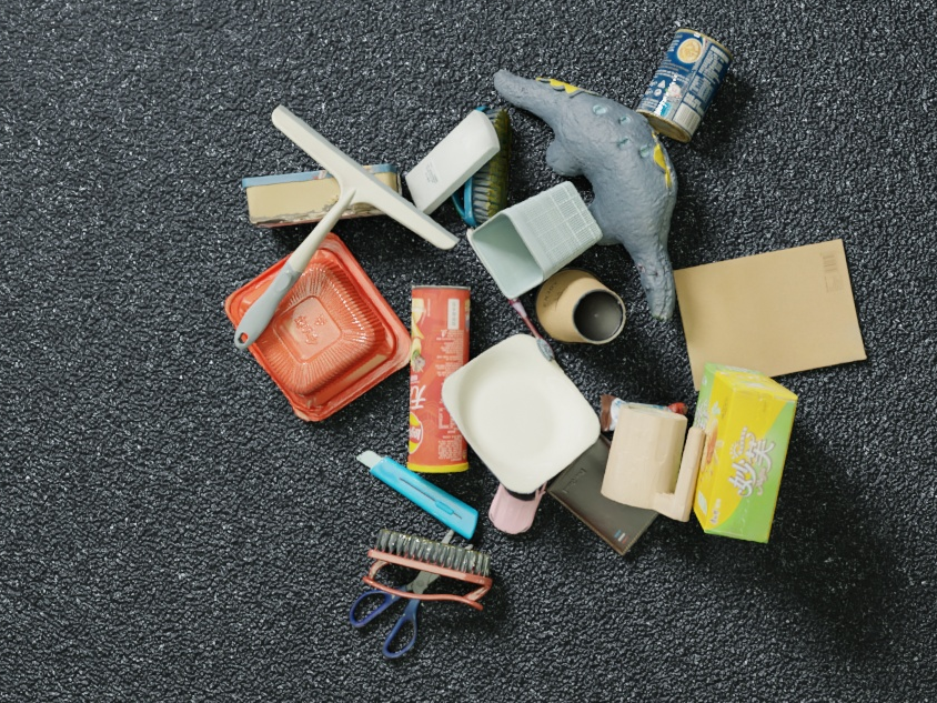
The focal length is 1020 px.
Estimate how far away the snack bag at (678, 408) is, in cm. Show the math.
Opposite edges: (599, 412), (685, 415)
Actual size parallel to the image plane ~ 10.2 cm
Size in pixels = sqrt((685 - 599)**2 + (415 - 412)**2) = 86 px
Depth = focal length * actual size / size in pixels = 1020 * 10.2 / 86 = 121.0 cm
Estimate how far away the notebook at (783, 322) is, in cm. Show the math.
Opposite edges: (683, 331), (853, 299)
Actual size parallel to the image plane ~ 20.9 cm
Size in pixels = sqrt((853 - 683)**2 + (331 - 299)**2) = 173 px
Depth = focal length * actual size / size in pixels = 1020 * 20.9 / 173 = 123.2 cm
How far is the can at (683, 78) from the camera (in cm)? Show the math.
Opposite edges: (710, 37), (658, 132)
Actual size parallel to the image plane ~ 12.8 cm
Size in pixels = sqrt((710 - 658)**2 + (132 - 37)**2) = 108 px
Depth = focal length * actual size / size in pixels = 1020 * 12.8 / 108 = 120.9 cm
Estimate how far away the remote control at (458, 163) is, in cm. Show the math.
Opposite edges: (412, 198), (493, 124)
Actual size parallel to the image plane ~ 12.7 cm
Size in pixels = sqrt((493 - 412)**2 + (198 - 124)**2) = 110 px
Depth = focal length * actual size / size in pixels = 1020 * 12.7 / 110 = 117.8 cm
